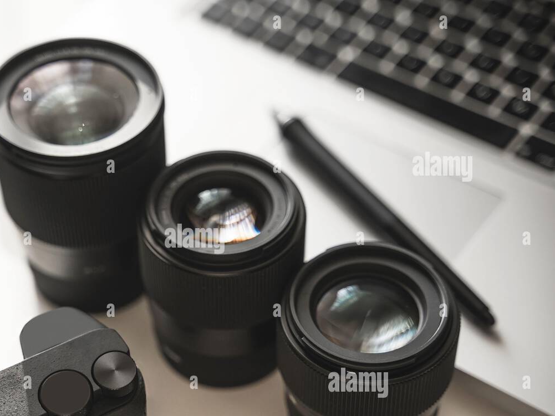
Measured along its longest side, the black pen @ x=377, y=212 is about 5.3 in.
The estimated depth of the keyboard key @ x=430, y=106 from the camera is 26.2 in.
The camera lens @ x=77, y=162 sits 22.1 in from the camera.
